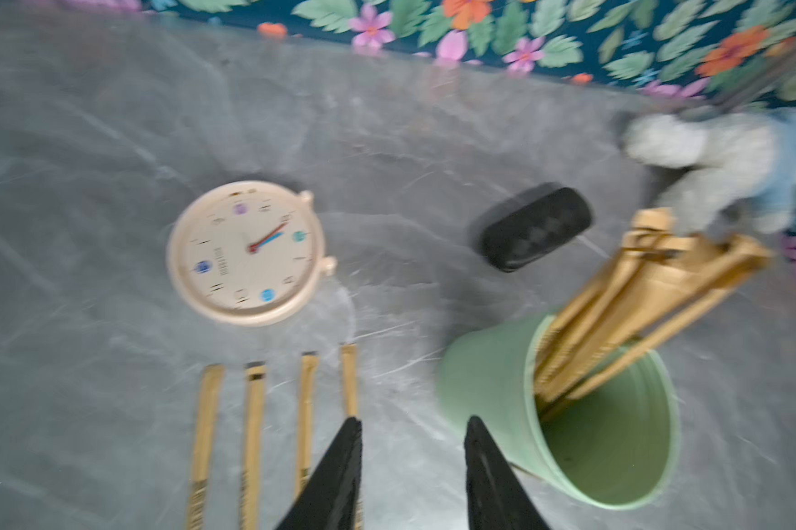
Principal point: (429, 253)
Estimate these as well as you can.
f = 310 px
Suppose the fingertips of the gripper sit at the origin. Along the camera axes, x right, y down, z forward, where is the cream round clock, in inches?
(-6.0, -1.9, 7.0)
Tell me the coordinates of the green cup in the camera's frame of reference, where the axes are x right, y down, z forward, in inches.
(5.0, 5.0, 8.3)
